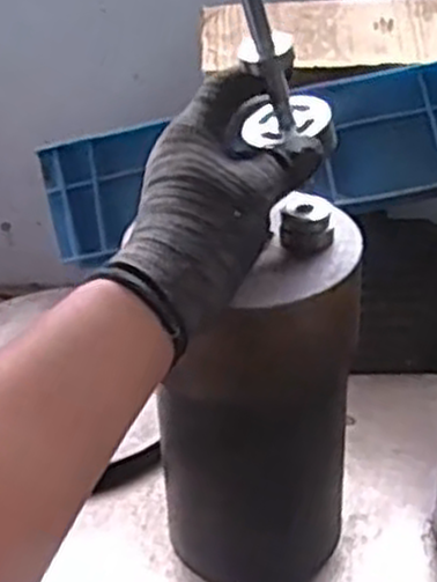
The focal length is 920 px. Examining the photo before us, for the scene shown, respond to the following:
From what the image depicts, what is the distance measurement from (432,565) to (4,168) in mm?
787

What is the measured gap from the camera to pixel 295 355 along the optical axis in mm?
556

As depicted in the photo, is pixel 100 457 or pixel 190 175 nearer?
pixel 100 457

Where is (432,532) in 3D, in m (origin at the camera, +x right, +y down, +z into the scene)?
(0.162, 0.182, 0.699)

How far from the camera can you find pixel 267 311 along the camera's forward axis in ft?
1.73

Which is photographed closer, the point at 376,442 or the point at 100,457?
the point at 100,457

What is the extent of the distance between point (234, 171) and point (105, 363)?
12.9 cm

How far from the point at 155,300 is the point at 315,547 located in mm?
322

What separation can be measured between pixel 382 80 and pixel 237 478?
39.9 centimetres

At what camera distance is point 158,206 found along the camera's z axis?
47.6cm

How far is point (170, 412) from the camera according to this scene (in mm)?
626

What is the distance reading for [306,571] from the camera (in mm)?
682

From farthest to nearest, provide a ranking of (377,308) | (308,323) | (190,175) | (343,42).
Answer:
(377,308) → (343,42) → (308,323) → (190,175)

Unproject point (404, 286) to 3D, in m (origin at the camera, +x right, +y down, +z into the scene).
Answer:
(0.199, -0.005, 0.977)

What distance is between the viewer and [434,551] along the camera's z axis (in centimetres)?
68.9

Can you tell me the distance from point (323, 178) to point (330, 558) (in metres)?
0.34

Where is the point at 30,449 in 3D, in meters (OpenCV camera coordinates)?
(-0.074, 0.062, 0.375)

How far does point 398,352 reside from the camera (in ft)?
3.24

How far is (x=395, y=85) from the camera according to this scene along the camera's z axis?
823 mm

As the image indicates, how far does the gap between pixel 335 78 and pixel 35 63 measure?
1.612 feet

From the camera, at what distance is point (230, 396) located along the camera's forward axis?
57.7 cm

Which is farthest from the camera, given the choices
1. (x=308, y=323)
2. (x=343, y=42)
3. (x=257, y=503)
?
(x=343, y=42)

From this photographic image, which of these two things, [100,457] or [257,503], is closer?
[100,457]
